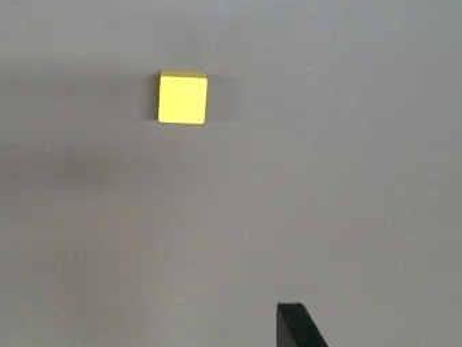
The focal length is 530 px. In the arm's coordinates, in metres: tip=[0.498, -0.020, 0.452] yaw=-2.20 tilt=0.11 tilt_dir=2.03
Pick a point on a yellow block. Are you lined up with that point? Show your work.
Yellow block: pixel (182, 90)
Going straight down, the gripper lands at: (162, 93)
Offset right in the image ≈ 0.021 m
Offset up in the image ≈ 0.004 m
Image right, in the arm's axes = (cos(yaw), sin(yaw)) = (cos(-2.20), sin(-2.20)) = (-0.589, -0.808)
Image up, in the arm's axes = (-sin(yaw), cos(yaw)) = (0.808, -0.589)
Move = offset right × image right + offset up × image up = 0.021 × (-0.589, -0.808) + 0.004 × (0.808, -0.589) = (-0.009, -0.019) m
Goal = tip + move = (0.498, -0.020) + (-0.009, -0.019) = (0.489, -0.039) m
Length of the move = √((-0.009)² + (-0.019)²) = 0.021 m
Lined up (within 0.02 m)? 0.021 ≥ 0.02, so no
